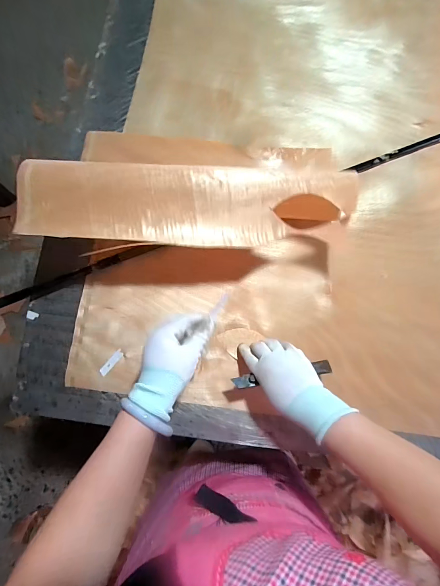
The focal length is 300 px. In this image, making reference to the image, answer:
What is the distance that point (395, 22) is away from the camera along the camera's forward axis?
0.696 meters

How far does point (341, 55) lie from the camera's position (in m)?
0.686

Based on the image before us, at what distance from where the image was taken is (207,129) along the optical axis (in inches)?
25.04

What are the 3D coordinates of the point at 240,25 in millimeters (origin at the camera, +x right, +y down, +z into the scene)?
(48, -626, 700)

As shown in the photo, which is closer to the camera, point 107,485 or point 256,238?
point 107,485

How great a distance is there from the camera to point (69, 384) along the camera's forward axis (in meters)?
0.538

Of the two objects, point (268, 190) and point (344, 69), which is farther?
point (344, 69)

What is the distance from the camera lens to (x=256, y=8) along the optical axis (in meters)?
0.705

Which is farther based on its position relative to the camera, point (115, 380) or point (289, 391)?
point (115, 380)

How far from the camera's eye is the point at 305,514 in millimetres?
434

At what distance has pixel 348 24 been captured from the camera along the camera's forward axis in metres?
0.702

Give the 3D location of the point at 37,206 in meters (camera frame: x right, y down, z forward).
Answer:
(-0.263, -0.125, 0.431)

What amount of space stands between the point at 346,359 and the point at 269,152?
0.434 meters

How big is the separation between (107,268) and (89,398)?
23.7 centimetres

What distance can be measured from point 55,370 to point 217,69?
28.48 inches

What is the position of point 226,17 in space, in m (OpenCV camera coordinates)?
(0.016, -0.648, 0.703)

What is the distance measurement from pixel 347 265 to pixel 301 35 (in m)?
0.567

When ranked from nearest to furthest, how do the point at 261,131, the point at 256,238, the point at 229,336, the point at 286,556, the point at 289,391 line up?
the point at 286,556, the point at 289,391, the point at 256,238, the point at 229,336, the point at 261,131

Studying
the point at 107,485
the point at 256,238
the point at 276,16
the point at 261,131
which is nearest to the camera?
the point at 107,485

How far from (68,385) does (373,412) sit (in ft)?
1.771

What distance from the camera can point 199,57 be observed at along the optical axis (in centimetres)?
67.9

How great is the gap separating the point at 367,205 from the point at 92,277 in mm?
541

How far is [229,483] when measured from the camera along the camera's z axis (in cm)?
48.8
